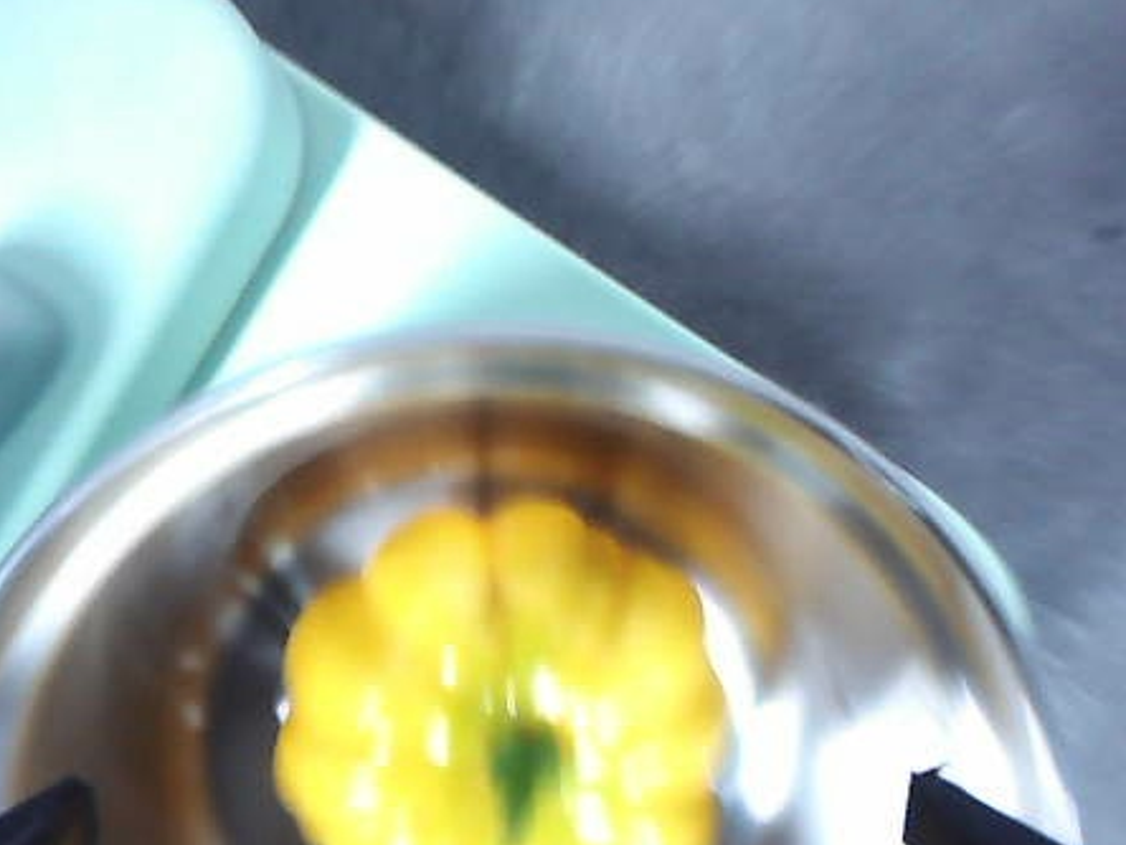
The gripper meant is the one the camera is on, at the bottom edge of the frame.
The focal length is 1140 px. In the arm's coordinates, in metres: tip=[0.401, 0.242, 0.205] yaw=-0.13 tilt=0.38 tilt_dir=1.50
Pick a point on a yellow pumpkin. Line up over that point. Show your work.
Yellow pumpkin: at (500, 739)
Going straight down, the gripper lands at: (511, 728)
Gap right in the image ≈ -0.002 m
Gap up in the image ≈ -0.002 m
Image right, in the arm's axes = (cos(yaw), sin(yaw)) = (cos(-0.13), sin(-0.13)) = (0.992, -0.130)
Image up, in the arm's axes = (-sin(yaw), cos(yaw)) = (0.130, 0.992)
Move = gap right × image right + gap up × image up = -0.002 × (0.992, -0.130) + (-0.002) × (0.130, 0.992) = (-0.002, -0.002) m
New position = tip + move = (0.401, 0.242) + (-0.002, -0.002) = (0.399, 0.240) m
Length of the move = √((-0.002)² + (-0.002)²) = 0.003 m
Already lined up (within 0.02 m)? 0.003 < 0.02, so yes
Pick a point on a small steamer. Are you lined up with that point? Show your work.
Small steamer: at (46, 668)
Going straight down, the gripper lands at: (511, 728)
Gap right in the image ≈ -0.064 m
Gap up in the image ≈ 0.012 m
Image right, in the arm's axes = (cos(yaw), sin(yaw)) = (cos(-0.13), sin(-0.13)) = (0.992, -0.130)
Image up, in the arm's axes = (-sin(yaw), cos(yaw)) = (0.130, 0.992)
Move = gap right × image right + gap up × image up = -0.064 × (0.992, -0.130) + 0.012 × (0.130, 0.992) = (-0.062, 0.020) m
New position = tip + move = (0.401, 0.242) + (-0.062, 0.020) = (0.339, 0.262) m
Length of the move = √((-0.062)² + 0.020²) = 0.065 m
Lined up (within 0.02 m)? 0.065 ≥ 0.02, so no
